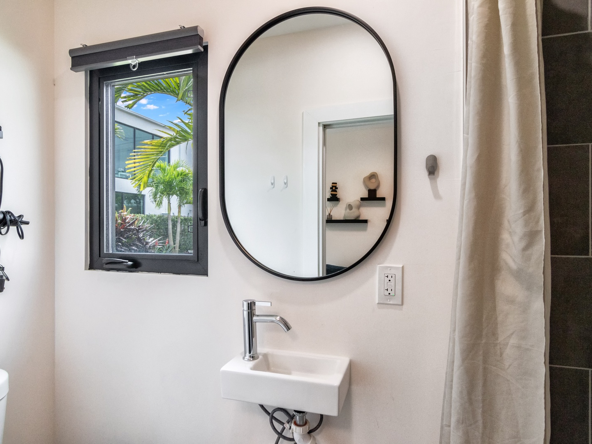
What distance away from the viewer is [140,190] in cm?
146

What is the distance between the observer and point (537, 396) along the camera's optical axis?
73 cm

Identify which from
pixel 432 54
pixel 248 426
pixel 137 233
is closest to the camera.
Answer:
pixel 432 54

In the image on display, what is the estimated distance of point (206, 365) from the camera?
1293 millimetres

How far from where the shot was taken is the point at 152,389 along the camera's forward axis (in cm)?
138

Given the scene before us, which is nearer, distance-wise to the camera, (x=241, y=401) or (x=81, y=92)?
(x=241, y=401)

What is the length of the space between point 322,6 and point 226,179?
660mm

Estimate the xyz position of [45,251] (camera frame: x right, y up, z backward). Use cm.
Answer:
(-102, -12, -149)

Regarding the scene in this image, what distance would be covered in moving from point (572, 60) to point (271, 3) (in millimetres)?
947

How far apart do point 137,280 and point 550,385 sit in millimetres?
1420

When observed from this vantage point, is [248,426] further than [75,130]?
No

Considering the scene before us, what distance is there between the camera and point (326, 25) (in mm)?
1154

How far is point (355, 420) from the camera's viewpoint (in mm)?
1113

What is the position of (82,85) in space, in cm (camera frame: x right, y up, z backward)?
(-88, 56, -149)

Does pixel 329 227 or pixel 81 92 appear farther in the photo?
pixel 81 92

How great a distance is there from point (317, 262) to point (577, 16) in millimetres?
1014

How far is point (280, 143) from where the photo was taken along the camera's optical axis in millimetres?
1207

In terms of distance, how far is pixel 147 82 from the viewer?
144 centimetres

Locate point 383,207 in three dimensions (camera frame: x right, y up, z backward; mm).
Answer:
(273, 45, -1082)

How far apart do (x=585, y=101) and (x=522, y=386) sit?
774 mm

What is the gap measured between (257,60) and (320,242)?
67 cm

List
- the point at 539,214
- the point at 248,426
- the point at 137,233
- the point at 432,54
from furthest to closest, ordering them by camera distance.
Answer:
the point at 137,233 > the point at 248,426 > the point at 432,54 > the point at 539,214

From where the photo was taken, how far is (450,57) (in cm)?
103
